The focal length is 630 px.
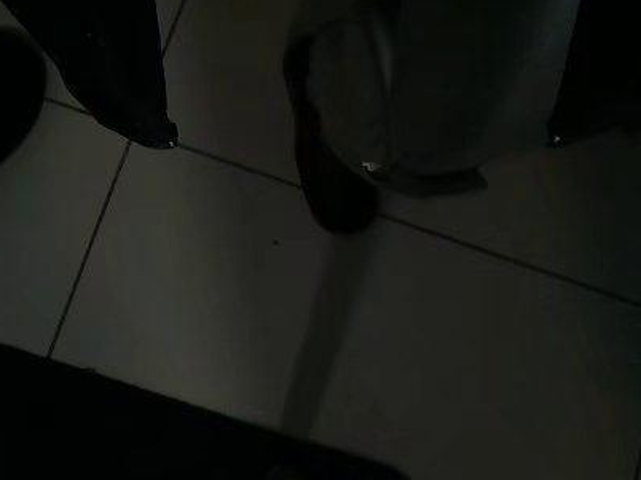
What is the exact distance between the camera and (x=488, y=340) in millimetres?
620

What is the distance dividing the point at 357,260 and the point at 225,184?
147 mm

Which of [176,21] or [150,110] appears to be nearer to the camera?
[150,110]

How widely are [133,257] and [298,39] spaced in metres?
0.264

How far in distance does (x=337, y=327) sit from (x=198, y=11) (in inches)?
13.14

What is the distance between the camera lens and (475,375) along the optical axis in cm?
61.9

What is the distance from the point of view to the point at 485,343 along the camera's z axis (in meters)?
0.620

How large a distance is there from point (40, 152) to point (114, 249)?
117mm

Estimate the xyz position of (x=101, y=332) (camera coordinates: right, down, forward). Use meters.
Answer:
(-0.206, 0.086, 0.592)

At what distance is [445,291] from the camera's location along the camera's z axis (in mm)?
617

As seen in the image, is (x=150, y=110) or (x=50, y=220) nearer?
(x=150, y=110)

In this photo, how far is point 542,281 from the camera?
24.62 inches

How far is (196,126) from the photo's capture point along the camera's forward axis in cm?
60.2

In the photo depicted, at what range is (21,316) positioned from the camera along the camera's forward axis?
0.586m

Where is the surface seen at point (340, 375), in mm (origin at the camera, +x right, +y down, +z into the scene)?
(19, 128, 608)

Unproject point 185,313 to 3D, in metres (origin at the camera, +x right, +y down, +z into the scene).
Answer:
(-0.128, 0.069, 0.598)

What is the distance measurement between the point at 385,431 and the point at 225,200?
0.268 meters

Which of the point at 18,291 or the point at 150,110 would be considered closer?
the point at 150,110

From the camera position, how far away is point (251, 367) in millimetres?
602

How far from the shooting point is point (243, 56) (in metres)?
0.603

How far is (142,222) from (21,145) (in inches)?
5.39
